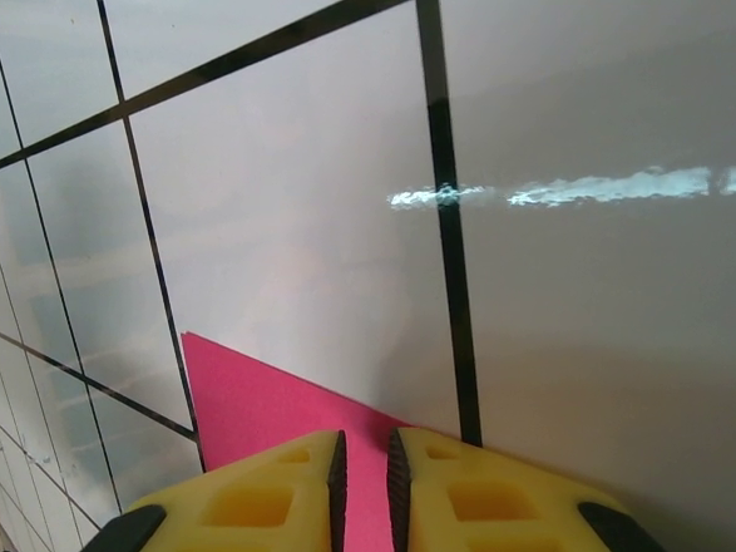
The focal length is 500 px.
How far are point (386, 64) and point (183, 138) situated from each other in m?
0.06

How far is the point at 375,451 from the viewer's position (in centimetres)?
10.0

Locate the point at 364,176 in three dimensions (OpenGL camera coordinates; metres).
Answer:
(-0.001, 0.017, -0.083)

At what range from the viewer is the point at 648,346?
0.200ft

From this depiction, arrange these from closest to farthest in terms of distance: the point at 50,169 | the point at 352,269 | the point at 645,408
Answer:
1. the point at 645,408
2. the point at 352,269
3. the point at 50,169

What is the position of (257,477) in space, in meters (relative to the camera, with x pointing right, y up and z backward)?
(-0.016, -0.029, -0.071)

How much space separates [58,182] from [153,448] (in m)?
0.10

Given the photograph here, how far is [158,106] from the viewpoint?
121 millimetres

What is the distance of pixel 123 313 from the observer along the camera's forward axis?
169mm

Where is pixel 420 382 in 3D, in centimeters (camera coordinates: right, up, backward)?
(0.9, -1.8, -8.7)

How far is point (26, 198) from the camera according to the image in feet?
0.69

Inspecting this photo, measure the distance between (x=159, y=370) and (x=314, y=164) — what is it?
10.5 centimetres

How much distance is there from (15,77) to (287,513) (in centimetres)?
20.3

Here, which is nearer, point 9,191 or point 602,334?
point 602,334

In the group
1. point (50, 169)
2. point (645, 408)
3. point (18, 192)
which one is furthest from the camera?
point (18, 192)

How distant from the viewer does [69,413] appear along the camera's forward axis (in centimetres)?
25.5

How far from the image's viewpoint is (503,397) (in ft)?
0.25

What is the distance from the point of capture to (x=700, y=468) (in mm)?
61

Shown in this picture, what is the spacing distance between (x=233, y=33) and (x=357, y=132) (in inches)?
1.46

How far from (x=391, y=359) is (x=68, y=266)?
165mm

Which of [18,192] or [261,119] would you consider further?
[18,192]

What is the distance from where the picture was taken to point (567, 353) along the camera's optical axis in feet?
0.22

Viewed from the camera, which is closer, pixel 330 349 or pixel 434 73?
pixel 434 73
